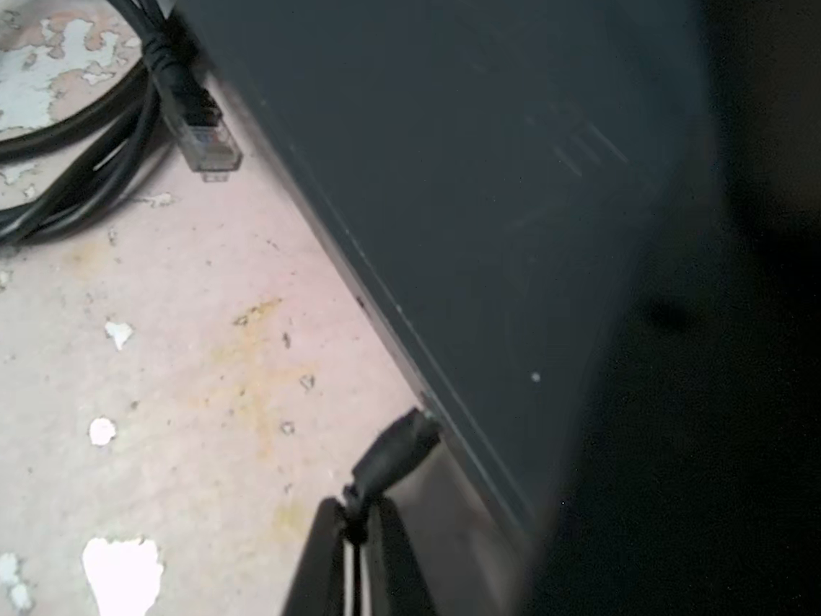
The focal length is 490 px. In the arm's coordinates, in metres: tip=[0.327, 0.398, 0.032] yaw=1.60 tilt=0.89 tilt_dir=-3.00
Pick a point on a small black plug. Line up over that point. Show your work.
Small black plug: pixel (401, 443)
Going straight down, the gripper lands at: (349, 520)
Error right in the image: about 0.011 m
Error up in the image: about 0.014 m
Image right, in the arm's axes = (cos(yaw), sin(yaw)) = (cos(1.60), sin(1.60)) = (-0.029, 1.000)
Image up, in the arm's axes = (-sin(yaw), cos(yaw)) = (-1.000, -0.029)
Move = error right * image right + error up * image up = 0.011 * (-0.029, 1.000) + 0.014 * (-1.000, -0.029) = (-0.014, 0.011) m
Target = tip + move = (0.327, 0.398) + (-0.014, 0.011) = (0.313, 0.409) m
Distance to move = sqrt((-0.014)^2 + 0.011^2) = 0.018 m
Lined up before the move (within 0.02 m)? 0.018 < 0.02, so yes
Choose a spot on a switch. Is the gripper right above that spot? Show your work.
Switch: pixel (434, 91)
Going straight down, the gripper lands at: (349, 520)
Error right in the image: about 0.023 m
Error up in the image: about 0.085 m
Image right, in the arm's axes = (cos(yaw), sin(yaw)) = (cos(1.60), sin(1.60)) = (-0.029, 1.000)
Image up, in the arm's axes = (-sin(yaw), cos(yaw)) = (-1.000, -0.029)
Move = error right * image right + error up * image up = 0.023 * (-0.029, 1.000) + 0.085 * (-1.000, -0.029) = (-0.086, 0.021) m
Target = tip + move = (0.327, 0.398) + (-0.086, 0.021) = (0.241, 0.419) m
Distance to move = sqrt((-0.086)^2 + 0.021^2) = 0.089 m
Lined up (within 0.02 m)? 0.089 >= 0.02, so no
